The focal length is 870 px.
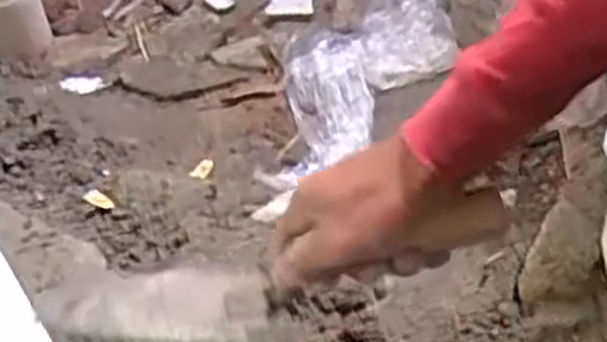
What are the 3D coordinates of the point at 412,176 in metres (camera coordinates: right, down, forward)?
(0.061, 0.003, 0.489)

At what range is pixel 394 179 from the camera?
0.494 m

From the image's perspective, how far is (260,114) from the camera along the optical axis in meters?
0.943

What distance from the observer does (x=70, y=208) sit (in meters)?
0.738

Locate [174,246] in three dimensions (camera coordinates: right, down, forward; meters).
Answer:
(-0.105, 0.062, 0.710)

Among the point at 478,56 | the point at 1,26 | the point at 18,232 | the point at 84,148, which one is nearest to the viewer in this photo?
the point at 478,56

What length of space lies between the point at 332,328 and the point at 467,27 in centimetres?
43.8

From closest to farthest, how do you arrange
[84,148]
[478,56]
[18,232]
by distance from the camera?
[478,56] < [18,232] < [84,148]

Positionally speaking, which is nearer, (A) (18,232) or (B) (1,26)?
(A) (18,232)

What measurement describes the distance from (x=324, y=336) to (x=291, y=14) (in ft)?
1.685

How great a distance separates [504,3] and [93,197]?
1.712 feet

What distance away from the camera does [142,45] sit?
3.423 ft

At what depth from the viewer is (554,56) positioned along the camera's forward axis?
0.456m

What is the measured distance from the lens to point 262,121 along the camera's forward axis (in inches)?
36.75

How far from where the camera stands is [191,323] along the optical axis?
1.800 ft

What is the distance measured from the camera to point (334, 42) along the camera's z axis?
38.74 inches

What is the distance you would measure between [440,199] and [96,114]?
509mm

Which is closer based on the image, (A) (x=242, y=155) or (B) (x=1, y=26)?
(A) (x=242, y=155)

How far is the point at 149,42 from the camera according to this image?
3.424 ft

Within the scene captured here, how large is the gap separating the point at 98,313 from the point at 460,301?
274 mm

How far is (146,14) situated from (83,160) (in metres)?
0.339

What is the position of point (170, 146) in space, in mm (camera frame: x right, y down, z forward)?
(-137, -25, 899)

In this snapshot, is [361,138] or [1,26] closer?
[361,138]
